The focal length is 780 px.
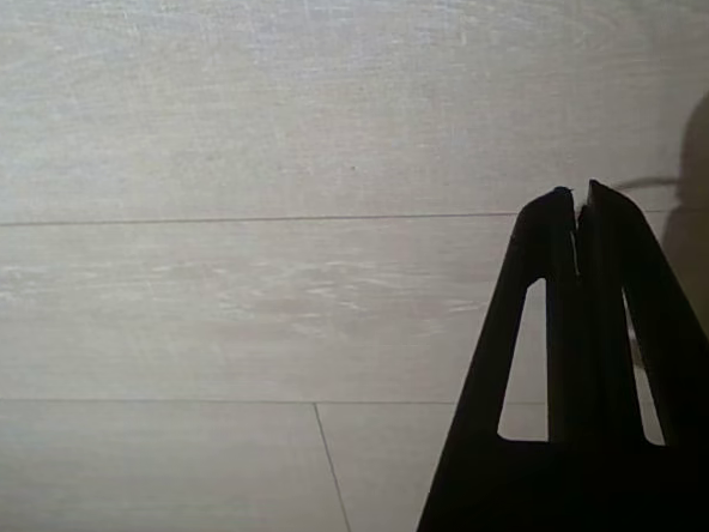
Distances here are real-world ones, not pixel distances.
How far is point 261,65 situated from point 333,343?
10.08 inches

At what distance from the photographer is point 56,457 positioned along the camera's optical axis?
2.927ft

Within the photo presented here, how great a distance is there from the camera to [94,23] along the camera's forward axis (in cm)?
57.5

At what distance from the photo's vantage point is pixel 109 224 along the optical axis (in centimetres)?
68.0

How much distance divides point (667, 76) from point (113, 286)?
49.3 centimetres

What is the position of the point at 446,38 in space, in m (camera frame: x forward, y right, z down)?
(0.516, 0.061, -0.152)

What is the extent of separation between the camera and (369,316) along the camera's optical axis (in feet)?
2.21

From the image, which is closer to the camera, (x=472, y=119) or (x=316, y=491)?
(x=472, y=119)

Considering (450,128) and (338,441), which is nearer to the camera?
(450,128)

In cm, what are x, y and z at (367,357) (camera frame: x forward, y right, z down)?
(70.4, 1.3, 8.1)

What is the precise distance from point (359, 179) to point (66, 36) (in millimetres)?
224

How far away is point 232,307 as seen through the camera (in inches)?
27.73

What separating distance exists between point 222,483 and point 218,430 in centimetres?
8.3

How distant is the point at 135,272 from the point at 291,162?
0.19 m

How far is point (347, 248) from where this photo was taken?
0.64 metres

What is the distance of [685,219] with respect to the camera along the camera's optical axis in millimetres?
547

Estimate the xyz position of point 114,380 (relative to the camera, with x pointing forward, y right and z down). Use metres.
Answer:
(0.795, -0.221, 0.107)

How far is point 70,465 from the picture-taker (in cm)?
89.7

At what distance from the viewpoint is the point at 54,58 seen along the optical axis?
0.60 m

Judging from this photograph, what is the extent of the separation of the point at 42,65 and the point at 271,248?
208mm
